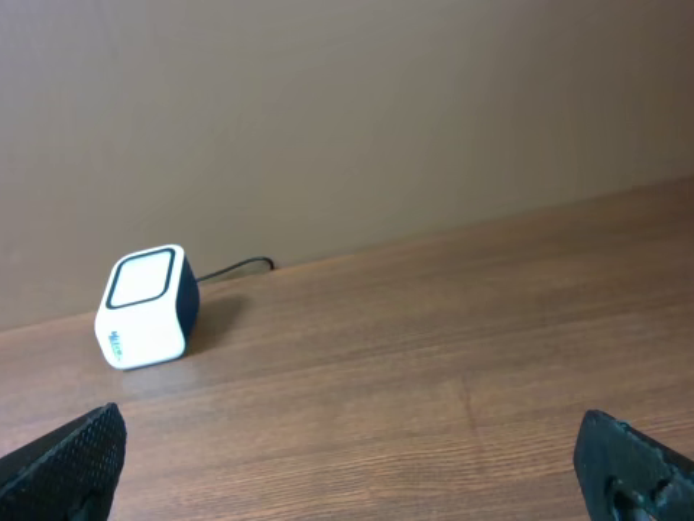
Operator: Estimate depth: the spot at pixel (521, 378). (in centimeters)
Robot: 35.6cm.
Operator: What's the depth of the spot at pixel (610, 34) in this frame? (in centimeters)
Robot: 52.8cm.
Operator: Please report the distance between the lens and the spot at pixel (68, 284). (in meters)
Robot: 0.650m.
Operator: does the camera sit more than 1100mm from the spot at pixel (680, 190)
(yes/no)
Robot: No.
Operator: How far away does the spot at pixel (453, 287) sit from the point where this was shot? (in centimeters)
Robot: 50.0cm.
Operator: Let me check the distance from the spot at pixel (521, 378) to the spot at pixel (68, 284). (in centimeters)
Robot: 59.9cm.
